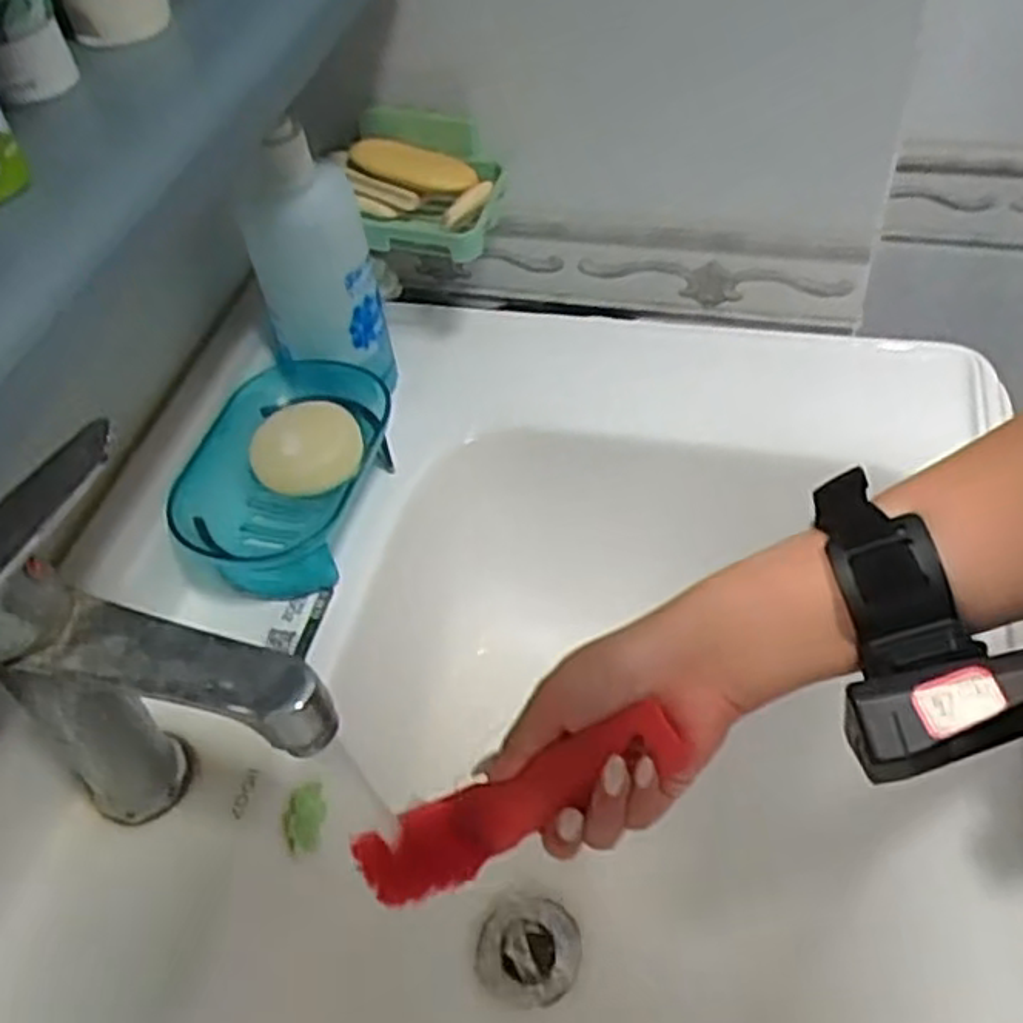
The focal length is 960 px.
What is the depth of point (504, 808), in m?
0.398
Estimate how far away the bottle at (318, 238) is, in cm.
56.9
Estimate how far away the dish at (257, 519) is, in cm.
57.3
